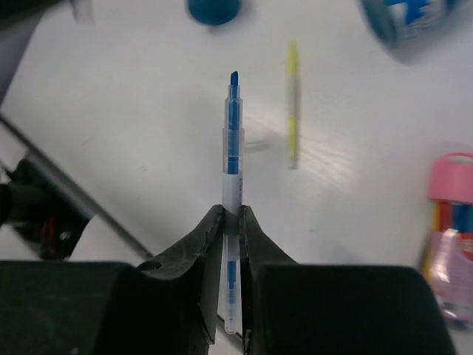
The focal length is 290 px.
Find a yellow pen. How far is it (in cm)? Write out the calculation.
Pixel: (293, 68)
Edge pixels: (293, 40), (293, 168)
Size in the image = 168 - 40 = 128 px
Physical size ~ 14.5 cm
Distance from the camera = focal length * physical size / size in the image = 290 * 14.5 / 128 = 32.9 cm
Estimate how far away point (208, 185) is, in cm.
34.6
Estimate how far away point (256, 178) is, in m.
0.322
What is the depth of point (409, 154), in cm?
26.4
